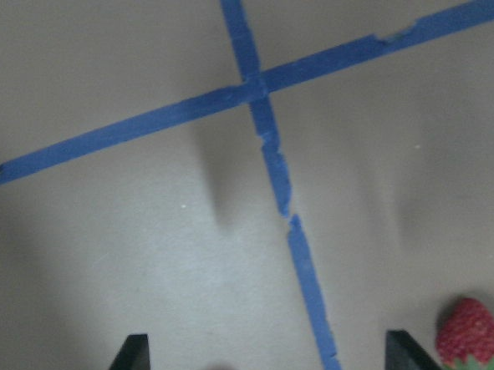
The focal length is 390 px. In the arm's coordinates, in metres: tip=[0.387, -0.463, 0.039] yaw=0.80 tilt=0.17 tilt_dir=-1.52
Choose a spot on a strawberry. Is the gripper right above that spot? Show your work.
Strawberry: at (469, 338)
Going straight down, the gripper lands at: (268, 292)
Gap right in the image ≈ 0.090 m
Gap up in the image ≈ -0.010 m
Image right, in the arm's axes = (cos(yaw), sin(yaw)) = (cos(0.80), sin(0.80)) = (0.697, 0.717)
Image up, in the arm's axes = (-sin(yaw), cos(yaw)) = (-0.717, 0.697)
Move = gap right · image right + gap up · image up = 0.090 · (0.697, 0.717) + (-0.010) · (-0.717, 0.697) = (0.070, 0.058) m
Target = tip + move = (0.387, -0.463) + (0.070, 0.058) = (0.457, -0.405) m
Distance to move = √(0.070² + 0.058²) = 0.091 m
Lined up (within 0.02 m)? 0.091 ≥ 0.02, so no
